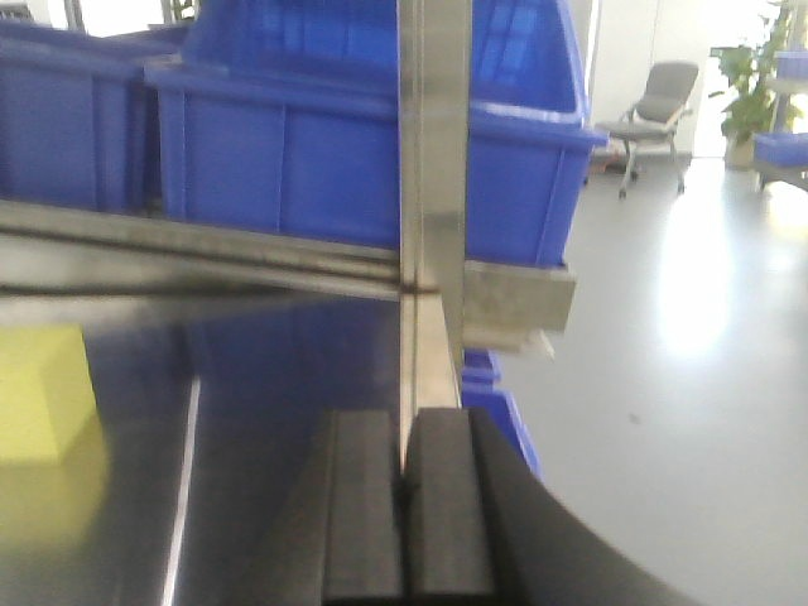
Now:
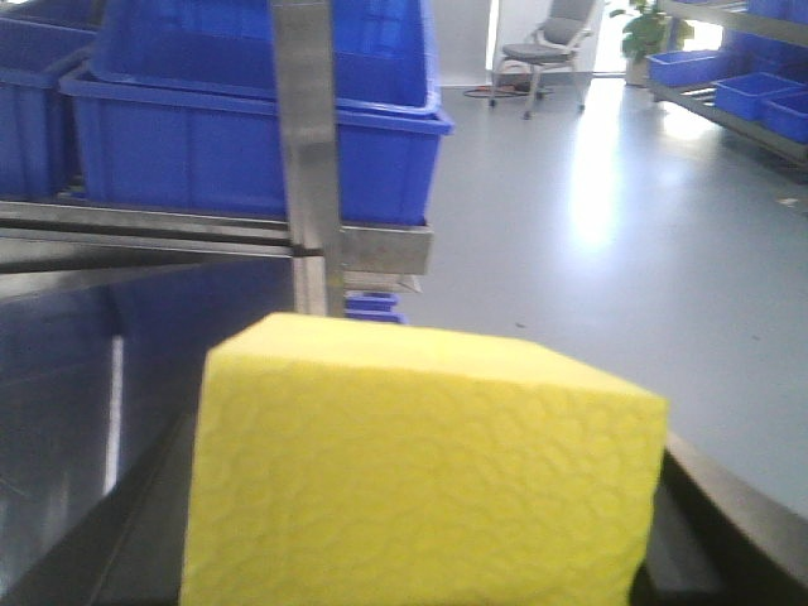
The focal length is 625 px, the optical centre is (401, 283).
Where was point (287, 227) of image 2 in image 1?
[397, 260]
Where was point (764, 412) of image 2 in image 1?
out of view
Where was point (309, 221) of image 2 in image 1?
[427, 249]
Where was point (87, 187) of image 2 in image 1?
[166, 202]
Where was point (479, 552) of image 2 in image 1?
out of view
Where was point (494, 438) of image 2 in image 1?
out of view
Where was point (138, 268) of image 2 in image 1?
[214, 299]
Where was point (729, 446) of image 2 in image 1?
out of view
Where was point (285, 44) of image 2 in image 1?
[418, 17]
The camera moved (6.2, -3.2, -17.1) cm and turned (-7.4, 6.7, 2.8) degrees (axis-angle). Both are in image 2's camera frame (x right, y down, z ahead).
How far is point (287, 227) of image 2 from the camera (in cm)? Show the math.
In image 1: (397, 260)
Lens distortion: small
Without the rotation = (397, 260) rotated by (7.4, -6.7, -2.8) degrees = (320, 180)
Shift in y = 180 - 227 = -47 px
Pixels from centre = 180 - 283 = -103 px
Depth = (focal length * move down - pixels from centre * move ahead) / shift = (625 * (-3.2) - (-103) * (-17.1)) / (-47) = (-2000 - 1761.3) / (-47) = -3761.3 / (-47) = 80.0 cm
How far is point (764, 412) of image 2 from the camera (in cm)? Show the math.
In image 1: out of view, so can't triangulate
Estimated depth: about 195.3 cm
